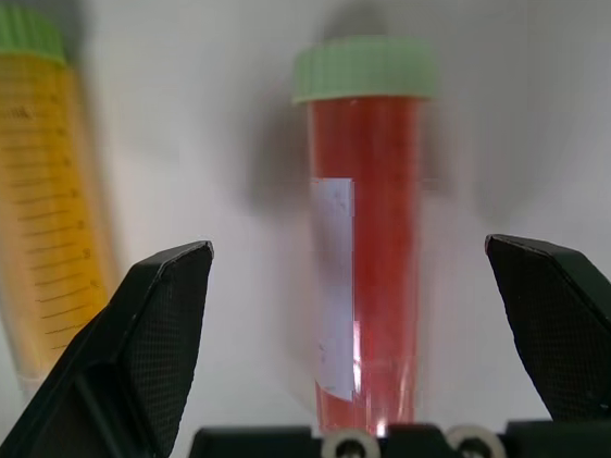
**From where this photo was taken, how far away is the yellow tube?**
117 mm.

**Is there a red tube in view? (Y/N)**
Y.

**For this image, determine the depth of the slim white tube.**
Not visible.

